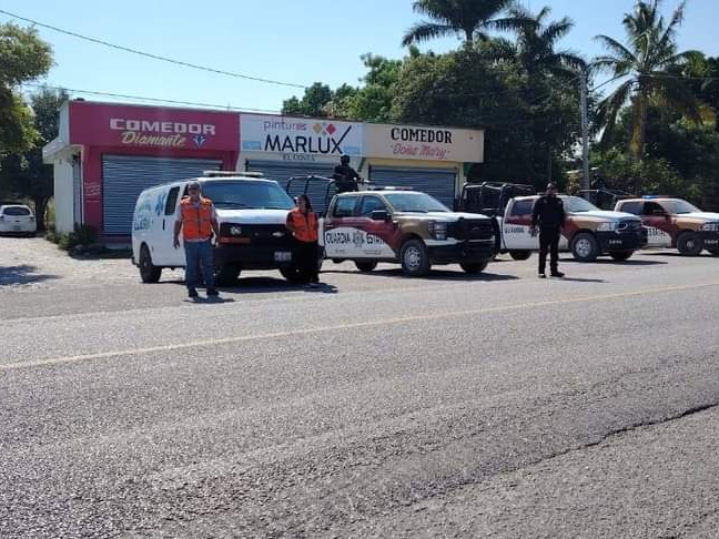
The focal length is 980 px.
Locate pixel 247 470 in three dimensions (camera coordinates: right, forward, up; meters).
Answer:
(-0.52, 4.64, -0.94)

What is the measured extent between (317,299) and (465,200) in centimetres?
1566

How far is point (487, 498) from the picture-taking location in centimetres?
430

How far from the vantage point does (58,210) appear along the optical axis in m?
37.2

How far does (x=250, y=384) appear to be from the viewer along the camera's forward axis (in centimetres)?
653

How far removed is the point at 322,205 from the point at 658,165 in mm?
18332

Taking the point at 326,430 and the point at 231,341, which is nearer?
the point at 326,430

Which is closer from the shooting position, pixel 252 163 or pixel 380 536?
pixel 380 536

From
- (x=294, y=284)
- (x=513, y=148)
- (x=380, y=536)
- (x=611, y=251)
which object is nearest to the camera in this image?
(x=380, y=536)

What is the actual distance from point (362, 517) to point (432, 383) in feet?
8.50

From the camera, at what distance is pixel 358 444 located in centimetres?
509

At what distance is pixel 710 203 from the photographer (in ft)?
164

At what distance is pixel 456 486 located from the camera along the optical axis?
445 cm

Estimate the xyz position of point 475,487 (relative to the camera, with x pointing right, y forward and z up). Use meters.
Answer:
(0.53, 4.44, -0.99)

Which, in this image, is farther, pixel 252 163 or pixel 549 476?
pixel 252 163

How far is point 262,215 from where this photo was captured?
15.5 metres

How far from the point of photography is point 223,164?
110ft

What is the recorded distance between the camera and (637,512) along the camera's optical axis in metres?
4.16

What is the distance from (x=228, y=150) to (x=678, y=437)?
28.9m

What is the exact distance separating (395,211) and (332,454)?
1384 centimetres

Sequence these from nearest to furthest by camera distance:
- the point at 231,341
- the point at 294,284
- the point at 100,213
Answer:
the point at 231,341
the point at 294,284
the point at 100,213

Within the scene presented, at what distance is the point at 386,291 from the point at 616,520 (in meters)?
9.82

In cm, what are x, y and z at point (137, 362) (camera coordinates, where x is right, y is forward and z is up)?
(-162, 731, -68)
